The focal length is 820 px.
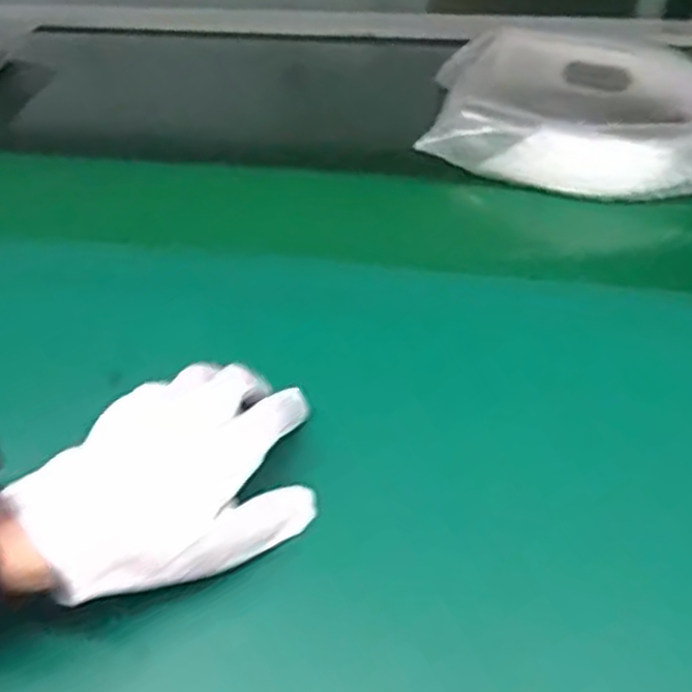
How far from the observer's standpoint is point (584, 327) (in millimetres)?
553

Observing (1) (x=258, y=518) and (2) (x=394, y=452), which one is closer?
(1) (x=258, y=518)

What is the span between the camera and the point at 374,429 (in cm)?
59.0

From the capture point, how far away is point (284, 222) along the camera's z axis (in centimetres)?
76.7

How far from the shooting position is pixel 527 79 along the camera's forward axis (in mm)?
717

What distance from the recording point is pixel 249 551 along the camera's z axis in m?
0.406

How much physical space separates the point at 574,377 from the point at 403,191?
0.907 ft

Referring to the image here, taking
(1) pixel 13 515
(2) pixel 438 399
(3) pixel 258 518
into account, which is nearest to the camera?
(1) pixel 13 515

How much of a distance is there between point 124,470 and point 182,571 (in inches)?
2.26

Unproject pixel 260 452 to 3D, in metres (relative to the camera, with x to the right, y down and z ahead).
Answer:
(-0.045, 0.056, 0.428)

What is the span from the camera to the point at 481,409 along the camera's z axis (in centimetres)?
56.7

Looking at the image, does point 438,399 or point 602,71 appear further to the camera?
point 602,71

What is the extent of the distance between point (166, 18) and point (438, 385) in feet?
1.935

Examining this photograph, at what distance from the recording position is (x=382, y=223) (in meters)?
0.767

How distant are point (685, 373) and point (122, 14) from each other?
72.9 centimetres

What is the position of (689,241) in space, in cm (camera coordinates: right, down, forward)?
(27.3, -8.3, 65.1)

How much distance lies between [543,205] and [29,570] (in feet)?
1.567

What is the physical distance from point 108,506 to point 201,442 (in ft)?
0.188

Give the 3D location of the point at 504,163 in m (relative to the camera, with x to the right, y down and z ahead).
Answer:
(0.125, -0.144, 0.647)

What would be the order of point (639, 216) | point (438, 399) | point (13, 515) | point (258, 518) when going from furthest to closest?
1. point (639, 216)
2. point (438, 399)
3. point (258, 518)
4. point (13, 515)

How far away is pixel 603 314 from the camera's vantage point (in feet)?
1.802

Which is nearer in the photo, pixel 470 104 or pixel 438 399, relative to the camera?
pixel 438 399

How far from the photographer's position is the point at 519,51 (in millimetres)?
716
